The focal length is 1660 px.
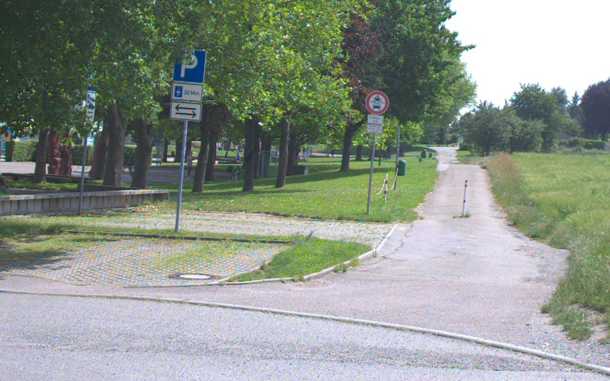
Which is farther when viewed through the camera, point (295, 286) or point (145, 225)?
point (145, 225)

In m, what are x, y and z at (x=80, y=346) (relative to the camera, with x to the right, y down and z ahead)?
(-2.06, 1.42, 15.34)

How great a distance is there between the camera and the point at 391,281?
25.1 m

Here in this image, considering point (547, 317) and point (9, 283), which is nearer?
point (547, 317)

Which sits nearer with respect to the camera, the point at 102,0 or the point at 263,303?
the point at 263,303

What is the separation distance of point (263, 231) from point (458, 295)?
12490mm

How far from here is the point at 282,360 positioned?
14234 millimetres

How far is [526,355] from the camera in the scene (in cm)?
1495

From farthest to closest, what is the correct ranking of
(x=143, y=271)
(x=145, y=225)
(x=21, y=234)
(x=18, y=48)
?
(x=145, y=225) > (x=21, y=234) > (x=18, y=48) > (x=143, y=271)

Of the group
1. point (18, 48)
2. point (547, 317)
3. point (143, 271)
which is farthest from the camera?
point (18, 48)

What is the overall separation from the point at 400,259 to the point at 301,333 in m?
12.0

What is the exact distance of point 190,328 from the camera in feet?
56.3

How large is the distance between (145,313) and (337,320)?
2.28 m

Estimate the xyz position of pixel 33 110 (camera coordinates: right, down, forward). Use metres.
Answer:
(-4.95, -1.45, 30.47)

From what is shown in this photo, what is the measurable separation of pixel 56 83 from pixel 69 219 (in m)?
5.28

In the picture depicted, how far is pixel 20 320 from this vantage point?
58.9 ft

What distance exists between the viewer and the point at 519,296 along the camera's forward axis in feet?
72.7

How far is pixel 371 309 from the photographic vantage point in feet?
63.5

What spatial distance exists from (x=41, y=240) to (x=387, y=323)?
41.0 feet

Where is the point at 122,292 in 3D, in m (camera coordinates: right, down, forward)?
(-2.41, 1.33, 22.00)

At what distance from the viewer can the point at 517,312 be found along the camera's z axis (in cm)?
1942

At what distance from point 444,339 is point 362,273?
9630 millimetres

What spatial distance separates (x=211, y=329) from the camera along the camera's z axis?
56.4 ft
